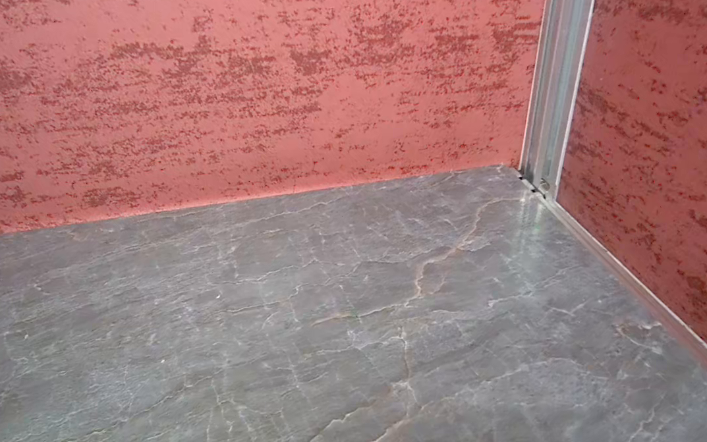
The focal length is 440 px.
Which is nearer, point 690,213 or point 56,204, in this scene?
point 690,213

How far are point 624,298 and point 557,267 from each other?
0.164 ft

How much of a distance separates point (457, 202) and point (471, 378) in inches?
7.77

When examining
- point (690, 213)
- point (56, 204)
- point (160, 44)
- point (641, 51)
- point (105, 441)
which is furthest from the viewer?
point (56, 204)

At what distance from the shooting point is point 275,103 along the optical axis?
0.446 m

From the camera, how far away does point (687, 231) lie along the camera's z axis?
0.335 metres

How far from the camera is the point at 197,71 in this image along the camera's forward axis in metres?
0.421

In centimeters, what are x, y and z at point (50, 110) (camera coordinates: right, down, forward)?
(-27.3, -9.2, 41.8)

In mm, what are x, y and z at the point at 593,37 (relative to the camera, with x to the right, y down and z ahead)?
(225, -159, 424)

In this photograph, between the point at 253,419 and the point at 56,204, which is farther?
the point at 56,204

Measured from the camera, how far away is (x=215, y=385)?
267 millimetres

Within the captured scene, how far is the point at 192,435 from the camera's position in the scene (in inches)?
9.41

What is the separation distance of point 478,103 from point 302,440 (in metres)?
0.371

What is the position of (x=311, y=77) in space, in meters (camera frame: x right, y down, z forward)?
(-0.039, -0.127, 0.439)

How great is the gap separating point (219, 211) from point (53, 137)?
16.3cm

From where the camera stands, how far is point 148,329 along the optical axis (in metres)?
0.312

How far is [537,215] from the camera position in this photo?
1.294 ft

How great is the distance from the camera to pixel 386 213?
41.7cm

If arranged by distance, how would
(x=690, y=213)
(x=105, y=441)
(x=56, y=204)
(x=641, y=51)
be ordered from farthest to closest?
(x=56, y=204) > (x=641, y=51) > (x=690, y=213) > (x=105, y=441)

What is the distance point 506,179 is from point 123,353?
0.367m

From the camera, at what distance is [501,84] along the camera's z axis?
47.2 cm

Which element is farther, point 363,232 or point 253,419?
point 363,232

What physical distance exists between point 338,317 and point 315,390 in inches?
2.36
